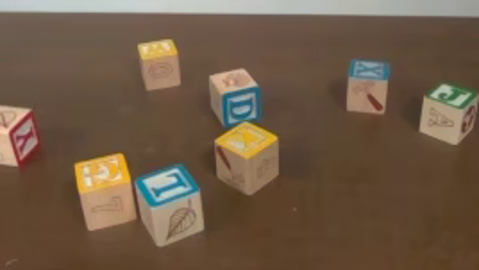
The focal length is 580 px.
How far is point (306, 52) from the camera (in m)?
0.55
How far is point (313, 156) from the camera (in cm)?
40.8
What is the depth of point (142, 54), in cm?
48.4
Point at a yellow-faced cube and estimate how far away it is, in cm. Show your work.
Position in the image: (243, 145)
Opposite edges: (246, 124), (246, 194)
Span in the image = 194 − 124 = 70 px
True span ≈ 4.5 cm
Distance = focal length × true span / span in the image = 580 × 4.5 / 70 = 37.3 cm
